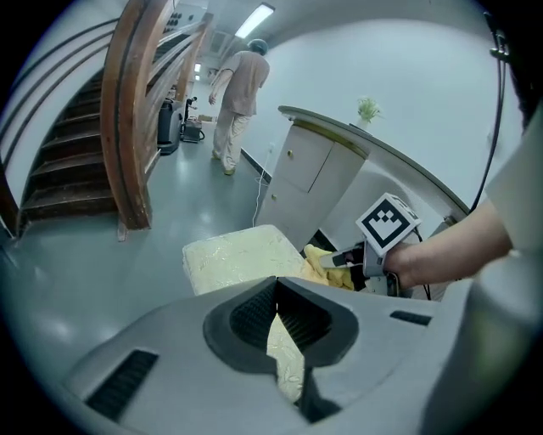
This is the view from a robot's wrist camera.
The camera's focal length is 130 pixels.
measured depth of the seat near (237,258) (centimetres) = 24.3
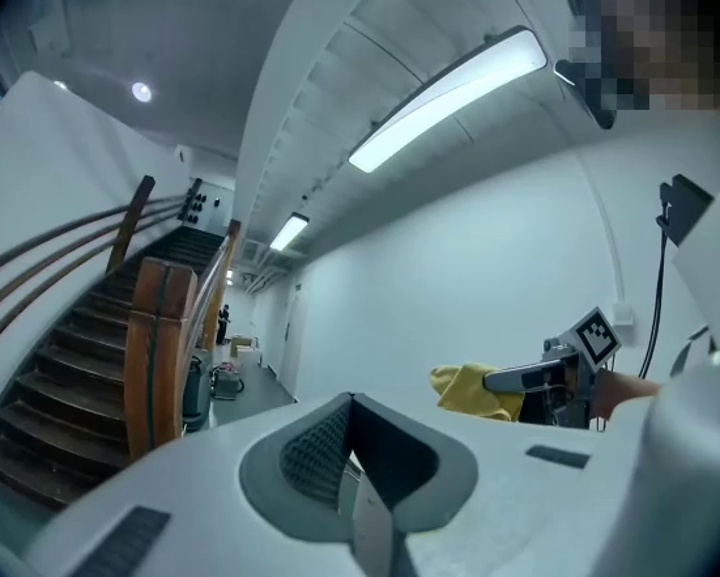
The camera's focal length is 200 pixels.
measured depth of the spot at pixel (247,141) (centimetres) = 113.4
